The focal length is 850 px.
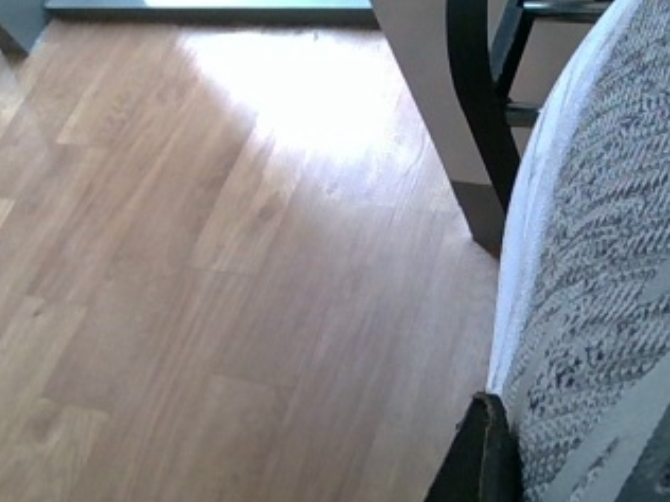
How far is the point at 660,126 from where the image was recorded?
11.0 centimetres

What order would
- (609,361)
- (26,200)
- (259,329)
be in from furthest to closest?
(26,200) > (259,329) > (609,361)

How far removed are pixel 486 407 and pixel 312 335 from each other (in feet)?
2.792

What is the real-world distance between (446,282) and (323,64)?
1.383 ft

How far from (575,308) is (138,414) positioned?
3.056 feet

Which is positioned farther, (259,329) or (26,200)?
(26,200)

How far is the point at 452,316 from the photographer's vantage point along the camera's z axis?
0.886 m

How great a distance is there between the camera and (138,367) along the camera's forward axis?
1.012 m

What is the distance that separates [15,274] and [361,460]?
591mm

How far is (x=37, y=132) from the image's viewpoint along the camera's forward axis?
1341 millimetres

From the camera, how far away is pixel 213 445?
0.915m

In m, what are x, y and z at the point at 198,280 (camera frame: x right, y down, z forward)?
(-0.162, 0.036, 1.052)

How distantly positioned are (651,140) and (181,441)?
87.8 cm

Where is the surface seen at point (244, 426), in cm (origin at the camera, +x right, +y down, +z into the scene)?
(-9.3, 18.5, 91.2)

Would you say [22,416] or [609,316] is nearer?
[609,316]

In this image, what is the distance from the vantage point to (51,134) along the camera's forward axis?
4.338ft

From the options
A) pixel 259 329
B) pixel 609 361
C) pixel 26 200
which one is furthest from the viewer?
pixel 26 200

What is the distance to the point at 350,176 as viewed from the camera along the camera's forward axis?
105.0 centimetres

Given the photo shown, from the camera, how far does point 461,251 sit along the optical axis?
928 millimetres

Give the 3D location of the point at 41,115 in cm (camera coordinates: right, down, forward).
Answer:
(-44.8, -21.0, 136.1)

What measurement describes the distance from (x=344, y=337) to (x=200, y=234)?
27.3 centimetres

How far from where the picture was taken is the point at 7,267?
1.198m

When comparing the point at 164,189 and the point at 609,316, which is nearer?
the point at 609,316
